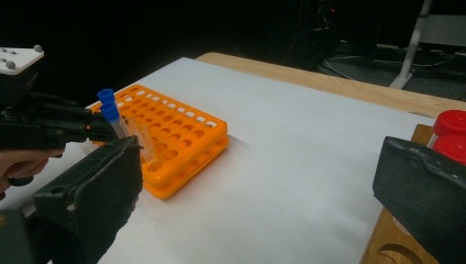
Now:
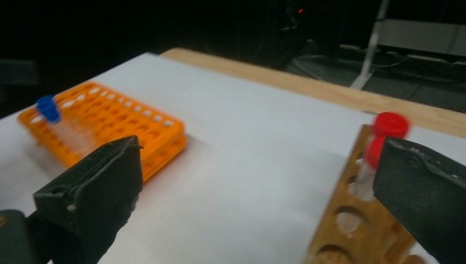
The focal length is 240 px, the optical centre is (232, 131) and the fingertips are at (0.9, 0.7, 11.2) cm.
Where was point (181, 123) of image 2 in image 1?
[223, 124]
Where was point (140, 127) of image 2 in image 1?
[184, 126]
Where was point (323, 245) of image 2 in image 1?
[383, 245]
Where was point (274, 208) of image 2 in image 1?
[317, 208]
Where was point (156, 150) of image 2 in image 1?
[201, 148]
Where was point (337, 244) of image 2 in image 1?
[398, 244]
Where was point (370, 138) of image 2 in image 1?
[433, 136]
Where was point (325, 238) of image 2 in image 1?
[384, 237]
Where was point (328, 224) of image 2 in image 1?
[385, 223]
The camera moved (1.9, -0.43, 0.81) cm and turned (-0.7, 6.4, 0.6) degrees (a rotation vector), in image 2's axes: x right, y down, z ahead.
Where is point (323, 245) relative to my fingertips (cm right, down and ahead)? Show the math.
In image 1: (383, 245)
Lens distortion: small
Corrected for the turn = (383, 245) rotated by (0.7, -6.4, -0.6) degrees = (348, 233)
Parallax in x = 348 − 323 = 25 px
Pixels from centre = 348 − 232 = 116 px
Depth = (focal length × move right − pixels from centre × move ahead) / parallax = (240 × 1.9 − 116 × 0.81) / 25 = (456 − 93.96) / 25 = 362.04 / 25 = 14.5 cm
Right of the camera ≈ 5.6 cm
Down from the camera ≈ 7.0 cm
From the fingertips = (right, down, depth) − fingertips = (5.6, 7.0, 14.5) − (0.9, 0.7, 11.2) = (4.7, 6.3, 3.3) cm
Is that point where the fingertips would close? no
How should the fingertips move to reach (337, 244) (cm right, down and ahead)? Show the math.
In image 1: (398, 244)
Lens distortion: small
Corrected for the turn = (398, 244) rotated by (0.7, -6.4, -0.6) degrees = (361, 232)
Parallax in x = 361 − 337 = 24 px
Pixels from centre = 361 − 232 = 129 px
Depth = (focal length × move right − pixels from centre × move ahead) / parallax = (240 × 1.9 − 129 × 0.81) / 24 = (456 − 104.49) / 24 = 351.51 / 24 = 14.6 cm
Right of the camera = (x − centre x) × depth / focal length = (337 − 232) × 14.6 / 240 = 6.4 cm
Down from the camera = (y − centre y) × depth / focal length = (244 − 131) × 14.6 / 240 = 6.9 cm
From the fingertips = (right, down, depth) − fingertips = (6.4, 6.9, 14.6) − (0.9, 0.7, 11.2) = (5.5, 6.2, 3.4) cm
Is that point where the fingertips would close? no
